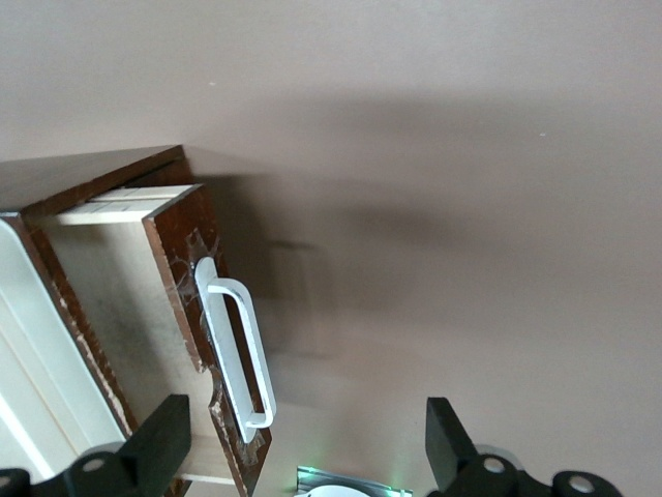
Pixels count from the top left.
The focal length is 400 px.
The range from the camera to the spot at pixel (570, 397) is 0.507 m.
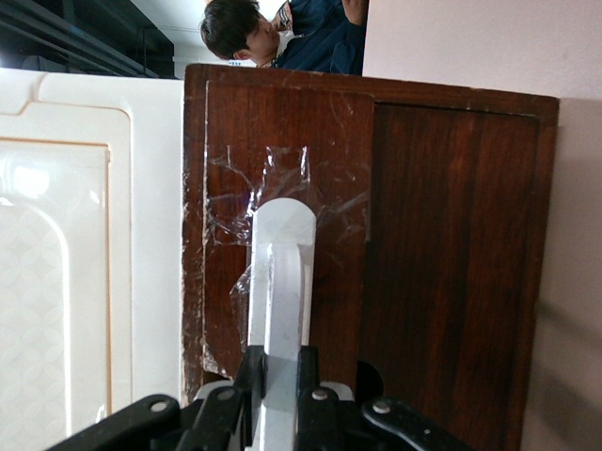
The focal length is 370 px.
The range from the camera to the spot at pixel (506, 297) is 0.217 m.
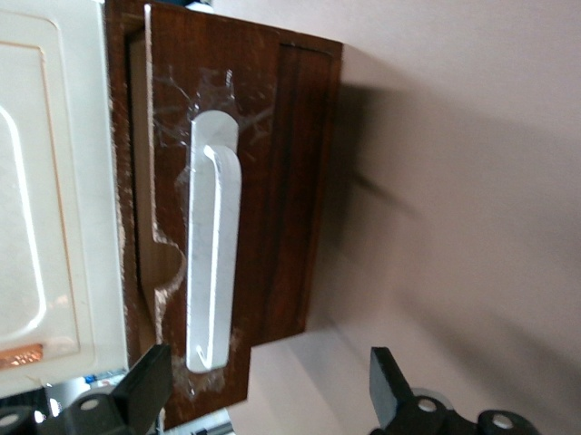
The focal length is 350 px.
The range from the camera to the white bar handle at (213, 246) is 0.229 m.
